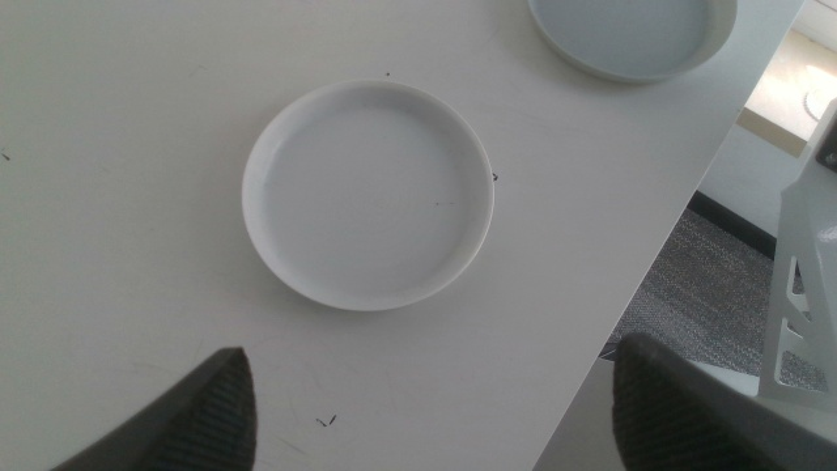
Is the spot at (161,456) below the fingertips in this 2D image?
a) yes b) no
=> a)
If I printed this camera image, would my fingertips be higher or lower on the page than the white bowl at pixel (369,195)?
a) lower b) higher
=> a)
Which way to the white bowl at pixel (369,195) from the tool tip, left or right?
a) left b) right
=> a)
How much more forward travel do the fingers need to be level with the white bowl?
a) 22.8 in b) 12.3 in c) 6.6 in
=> b)
